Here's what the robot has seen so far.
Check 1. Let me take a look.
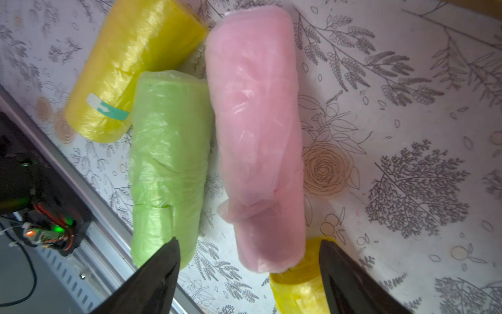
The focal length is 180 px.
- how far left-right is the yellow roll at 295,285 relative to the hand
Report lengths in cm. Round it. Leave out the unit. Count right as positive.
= +3
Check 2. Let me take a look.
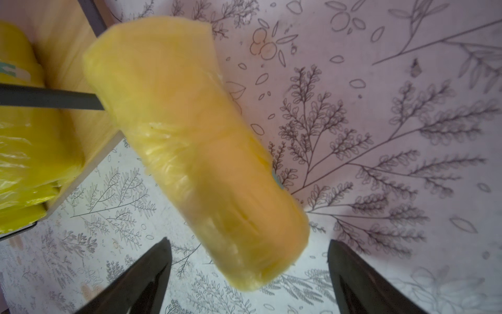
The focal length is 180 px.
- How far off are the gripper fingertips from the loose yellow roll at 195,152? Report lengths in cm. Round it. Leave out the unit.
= 6
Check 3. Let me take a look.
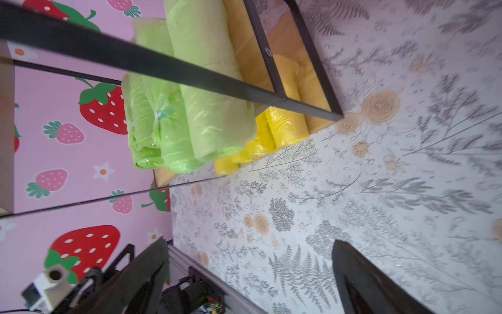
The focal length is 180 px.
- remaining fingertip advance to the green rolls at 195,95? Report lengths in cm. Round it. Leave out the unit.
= 6
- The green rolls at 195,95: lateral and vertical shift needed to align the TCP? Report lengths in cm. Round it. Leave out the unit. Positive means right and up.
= [-4, +7]
